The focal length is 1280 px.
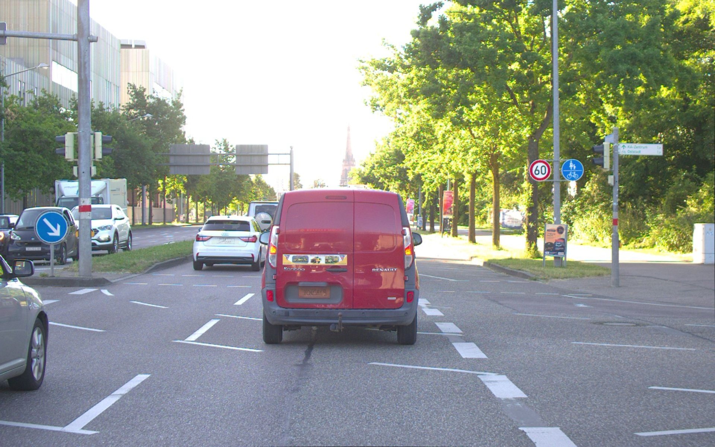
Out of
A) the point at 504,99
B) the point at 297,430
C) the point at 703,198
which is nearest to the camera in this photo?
the point at 297,430

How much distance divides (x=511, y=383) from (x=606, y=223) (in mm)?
46797

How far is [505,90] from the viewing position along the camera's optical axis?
41499 millimetres

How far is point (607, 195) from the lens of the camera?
57692 mm

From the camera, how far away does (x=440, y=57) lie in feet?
130

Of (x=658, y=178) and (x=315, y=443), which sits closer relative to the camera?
(x=315, y=443)

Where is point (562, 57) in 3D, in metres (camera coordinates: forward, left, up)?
(41.36, -6.74, 5.20)

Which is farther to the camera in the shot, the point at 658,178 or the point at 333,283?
the point at 658,178

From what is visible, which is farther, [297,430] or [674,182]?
[674,182]

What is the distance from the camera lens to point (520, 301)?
2308cm

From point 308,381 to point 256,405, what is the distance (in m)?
1.52

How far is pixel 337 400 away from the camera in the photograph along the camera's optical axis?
10.2 meters

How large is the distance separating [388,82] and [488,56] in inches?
842

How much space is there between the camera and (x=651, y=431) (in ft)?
28.6

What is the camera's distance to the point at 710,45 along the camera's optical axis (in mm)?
57448

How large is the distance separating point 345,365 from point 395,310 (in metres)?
1.29

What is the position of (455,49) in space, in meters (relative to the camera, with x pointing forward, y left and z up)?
(38.81, -3.07, 5.12)

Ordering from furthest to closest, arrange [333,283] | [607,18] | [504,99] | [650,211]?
1. [650,211]
2. [504,99]
3. [607,18]
4. [333,283]

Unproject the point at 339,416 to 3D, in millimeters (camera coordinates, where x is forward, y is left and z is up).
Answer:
(9286, 115, -1430)

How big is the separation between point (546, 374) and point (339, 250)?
109 inches

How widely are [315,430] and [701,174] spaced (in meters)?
51.2

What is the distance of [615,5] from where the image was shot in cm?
3745

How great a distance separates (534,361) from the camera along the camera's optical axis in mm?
12864
